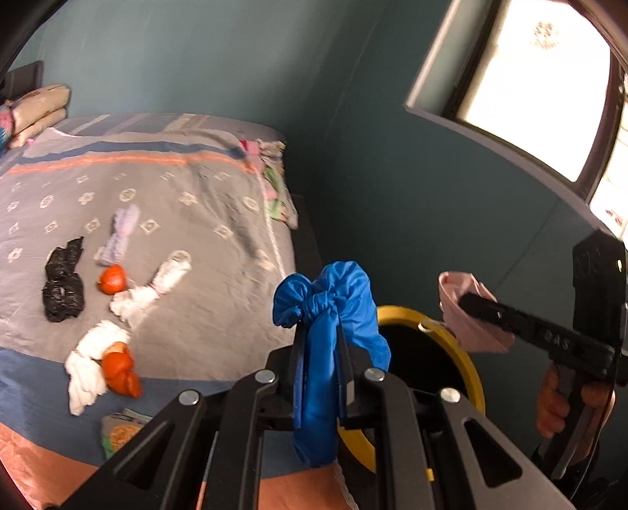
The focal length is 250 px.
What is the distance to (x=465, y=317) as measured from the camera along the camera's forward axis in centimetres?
17.0

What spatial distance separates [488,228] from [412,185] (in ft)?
1.044

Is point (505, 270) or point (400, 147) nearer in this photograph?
point (505, 270)

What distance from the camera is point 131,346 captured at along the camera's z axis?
244 mm

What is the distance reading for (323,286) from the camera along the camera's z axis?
0.411 ft

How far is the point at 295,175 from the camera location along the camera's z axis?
1723 millimetres

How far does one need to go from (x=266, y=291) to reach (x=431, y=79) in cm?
93.5

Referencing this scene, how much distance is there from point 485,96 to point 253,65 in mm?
1290

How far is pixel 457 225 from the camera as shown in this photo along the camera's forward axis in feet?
1.706

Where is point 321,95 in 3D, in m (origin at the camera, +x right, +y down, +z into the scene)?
(0.048, -1.046, 1.368)

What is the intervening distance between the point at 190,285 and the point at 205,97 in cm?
147.2

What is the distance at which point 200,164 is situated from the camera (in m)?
0.616

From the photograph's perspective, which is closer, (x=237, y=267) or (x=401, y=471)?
(x=401, y=471)

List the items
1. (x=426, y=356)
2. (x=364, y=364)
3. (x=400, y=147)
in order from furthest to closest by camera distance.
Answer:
(x=400, y=147) → (x=426, y=356) → (x=364, y=364)

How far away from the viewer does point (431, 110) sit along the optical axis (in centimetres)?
75.9

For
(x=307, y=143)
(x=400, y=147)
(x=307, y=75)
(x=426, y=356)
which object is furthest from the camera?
(x=307, y=143)

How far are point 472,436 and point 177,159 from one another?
0.819 metres

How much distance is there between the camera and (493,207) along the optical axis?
1.388 feet

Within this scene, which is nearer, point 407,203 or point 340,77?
point 407,203

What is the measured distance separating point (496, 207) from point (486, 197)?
4.0 centimetres

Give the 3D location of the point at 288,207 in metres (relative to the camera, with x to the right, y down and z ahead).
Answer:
(-0.070, -0.128, 0.661)

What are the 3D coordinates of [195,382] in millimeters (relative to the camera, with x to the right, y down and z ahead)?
(-144, 152, 243)

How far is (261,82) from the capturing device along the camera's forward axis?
1.252 meters
